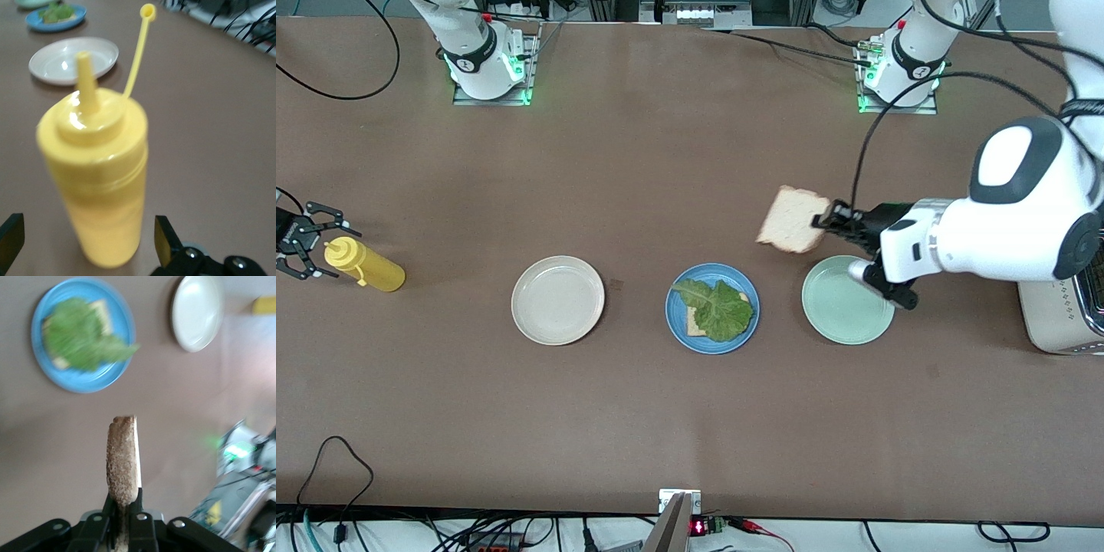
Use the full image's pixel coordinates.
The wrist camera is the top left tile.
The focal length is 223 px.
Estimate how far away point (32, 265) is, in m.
0.23
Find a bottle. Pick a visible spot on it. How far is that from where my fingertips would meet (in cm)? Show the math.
Where the fingertips would meet: pixel (91, 220), depth ≈ 16.4 cm
Bottle: pixel (99, 172), depth ≈ 11.3 cm
Forward = object depth - fingertip depth = 11.3 - 16.4 = -5.1 cm
Right of the fingertips ≈ 0.8 cm
Down from the fingertips ≈ -4.3 cm
Distance = sqrt(forward^2 + right^2 + down^2) = sqrt((-5.1)^2 + 0.8^2 + (-4.3)^2) = 6.7 cm
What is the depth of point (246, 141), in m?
0.32
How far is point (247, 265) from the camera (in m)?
0.09
